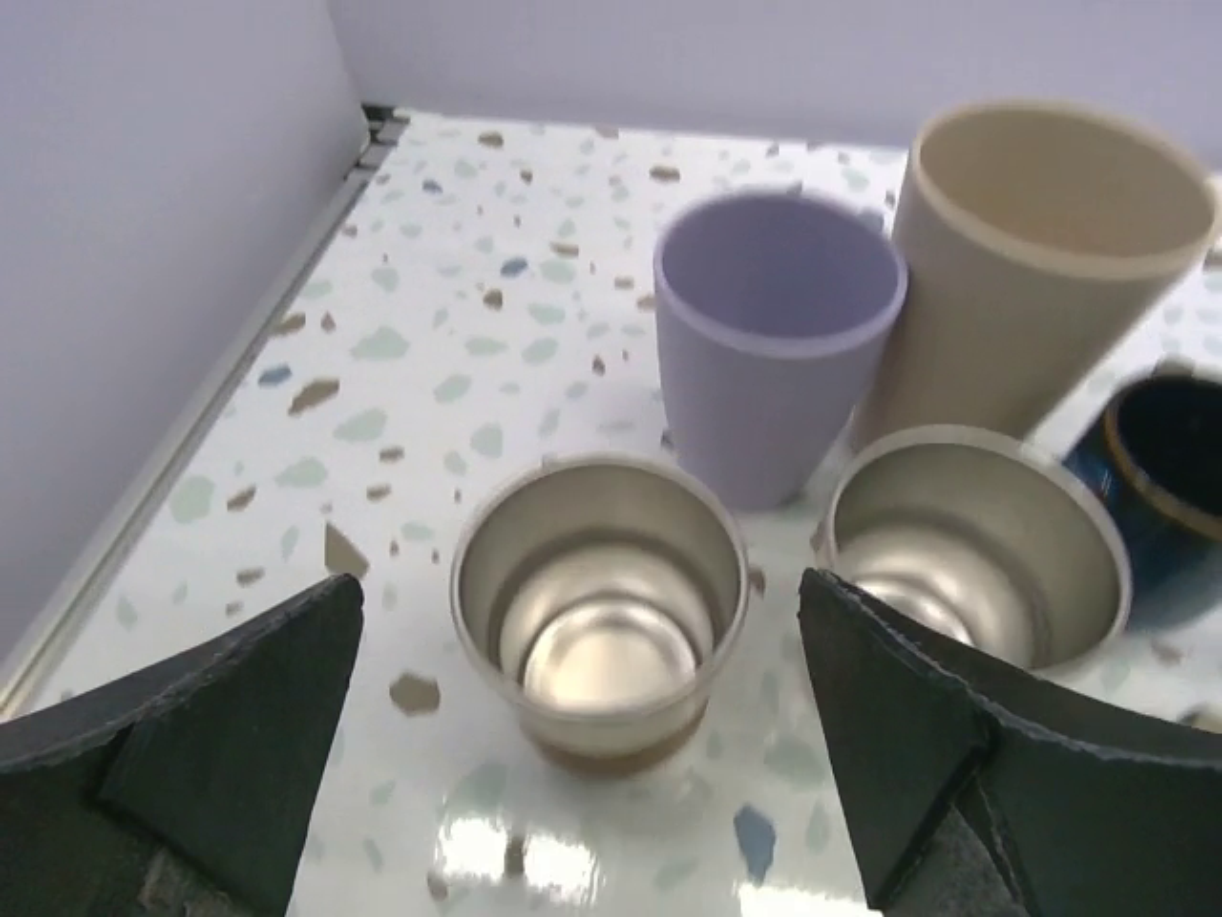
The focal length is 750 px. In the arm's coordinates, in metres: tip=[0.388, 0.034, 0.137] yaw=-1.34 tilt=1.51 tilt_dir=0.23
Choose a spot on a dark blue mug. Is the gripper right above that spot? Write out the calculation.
Dark blue mug: pixel (1121, 449)
Spot straight below the gripper: (607, 757)
Gap right in the image ≈ 0.154 m
Gap up in the image ≈ 0.065 m
Image right, in the arm's axes = (cos(yaw), sin(yaw)) = (cos(-1.34), sin(-1.34)) = (0.229, -0.973)
Image up, in the arm's axes = (-sin(yaw), cos(yaw)) = (0.973, 0.229)
Move = gap right × image right + gap up × image up = 0.154 × (0.229, -0.973) + 0.065 × (0.973, 0.229) = (0.099, -0.135) m
Target = tip + move = (0.388, 0.034) + (0.099, -0.135) = (0.487, -0.101) m
Distance to move = √(0.099² + (-0.135)²) = 0.167 m
Lined up (within 0.02 m)? 0.167 ≥ 0.02, so no
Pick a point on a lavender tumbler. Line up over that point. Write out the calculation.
Lavender tumbler: pixel (778, 287)
Spot straight below the gripper: (607, 757)
Gap right in the image ≈ 0.065 m
Gap up in the image ≈ 0.151 m
Image right, in the arm's axes = (cos(yaw), sin(yaw)) = (cos(-1.34), sin(-1.34)) = (0.229, -0.973)
Image up, in the arm's axes = (-sin(yaw), cos(yaw)) = (0.973, 0.229)
Move = gap right × image right + gap up × image up = 0.065 × (0.229, -0.973) + 0.151 × (0.973, 0.229) = (0.162, -0.029) m
Target = tip + move = (0.388, 0.034) + (0.162, -0.029) = (0.550, 0.005) m
Distance to move = √(0.162² + (-0.029)²) = 0.165 m
Already lined up (within 0.02 m)? 0.165 ≥ 0.02, so no
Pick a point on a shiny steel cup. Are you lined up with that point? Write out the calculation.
Shiny steel cup: pixel (961, 526)
Spot straight below the gripper: (607, 757)
Gap right in the image ≈ 0.117 m
Gap up in the image ≈ 0.062 m
Image right, in the arm's axes = (cos(yaw), sin(yaw)) = (cos(-1.34), sin(-1.34)) = (0.229, -0.973)
Image up, in the arm's axes = (-sin(yaw), cos(yaw)) = (0.973, 0.229)
Move = gap right × image right + gap up × image up = 0.117 × (0.229, -0.973) + 0.062 × (0.973, 0.229) = (0.087, -0.100) m
Target = tip + move = (0.388, 0.034) + (0.087, -0.100) = (0.475, -0.066) m
Distance to move = √(0.087² + (-0.100)²) = 0.133 m
Lined up (within 0.02 m)? 0.133 ≥ 0.02, so no
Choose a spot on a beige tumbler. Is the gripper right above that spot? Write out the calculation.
Beige tumbler: pixel (1051, 218)
Spot straight below the gripper: (607, 757)
Gap right in the image ≈ 0.158 m
Gap up in the image ≈ 0.153 m
Image right, in the arm's axes = (cos(yaw), sin(yaw)) = (cos(-1.34), sin(-1.34)) = (0.229, -0.973)
Image up, in the arm's axes = (-sin(yaw), cos(yaw)) = (0.973, 0.229)
Move = gap right × image right + gap up × image up = 0.158 × (0.229, -0.973) + 0.153 × (0.973, 0.229) = (0.185, -0.119) m
Target = tip + move = (0.388, 0.034) + (0.185, -0.119) = (0.573, -0.085) m
Distance to move = √(0.185² + (-0.119)²) = 0.220 m
Lined up (within 0.02 m)? 0.220 ≥ 0.02, so no
